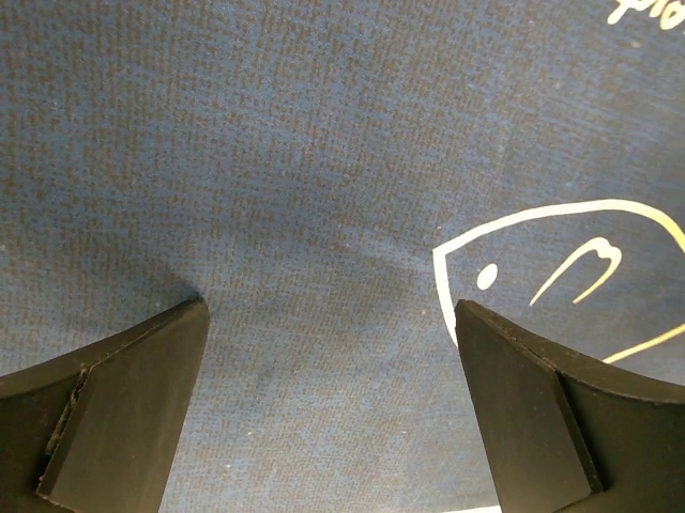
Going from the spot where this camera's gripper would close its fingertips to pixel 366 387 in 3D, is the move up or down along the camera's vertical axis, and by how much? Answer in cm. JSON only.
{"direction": "down", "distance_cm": 4.2}

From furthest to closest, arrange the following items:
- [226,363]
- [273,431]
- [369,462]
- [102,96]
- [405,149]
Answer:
[369,462] → [273,431] → [226,363] → [405,149] → [102,96]

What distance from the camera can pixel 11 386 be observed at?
7.4 centimetres

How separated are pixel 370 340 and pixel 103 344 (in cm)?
10.7

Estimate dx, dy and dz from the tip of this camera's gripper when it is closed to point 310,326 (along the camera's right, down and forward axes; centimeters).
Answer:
(-0.8, 0.9, 1.8)

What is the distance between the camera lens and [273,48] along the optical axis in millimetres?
116

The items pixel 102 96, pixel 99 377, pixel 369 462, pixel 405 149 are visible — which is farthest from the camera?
pixel 369 462

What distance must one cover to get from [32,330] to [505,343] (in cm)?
14.6

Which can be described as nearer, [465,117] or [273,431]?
[465,117]

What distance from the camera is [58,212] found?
0.121 meters

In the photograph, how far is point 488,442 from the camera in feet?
0.390

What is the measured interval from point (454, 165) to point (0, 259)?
0.486ft

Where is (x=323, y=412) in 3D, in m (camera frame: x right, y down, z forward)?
(-0.010, 0.070, 0.195)

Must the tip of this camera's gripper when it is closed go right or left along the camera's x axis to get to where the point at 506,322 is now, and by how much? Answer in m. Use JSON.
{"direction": "right", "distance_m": 0.051}

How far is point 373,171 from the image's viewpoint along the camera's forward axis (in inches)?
5.63

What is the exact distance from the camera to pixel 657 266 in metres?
0.213

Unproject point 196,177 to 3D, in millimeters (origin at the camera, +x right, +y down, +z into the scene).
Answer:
(-45, -26, 127)

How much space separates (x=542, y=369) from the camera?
0.085 meters

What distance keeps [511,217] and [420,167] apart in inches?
1.93

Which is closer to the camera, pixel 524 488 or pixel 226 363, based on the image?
pixel 524 488

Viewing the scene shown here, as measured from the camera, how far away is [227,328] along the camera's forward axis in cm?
15.7

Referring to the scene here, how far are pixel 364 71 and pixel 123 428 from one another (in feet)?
0.381

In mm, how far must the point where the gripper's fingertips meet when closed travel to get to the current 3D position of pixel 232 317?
37

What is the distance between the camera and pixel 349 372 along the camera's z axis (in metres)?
0.187

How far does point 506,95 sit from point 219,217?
0.106 meters

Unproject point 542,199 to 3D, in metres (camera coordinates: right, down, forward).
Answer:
(0.080, -0.026, 0.169)

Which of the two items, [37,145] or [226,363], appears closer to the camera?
[37,145]
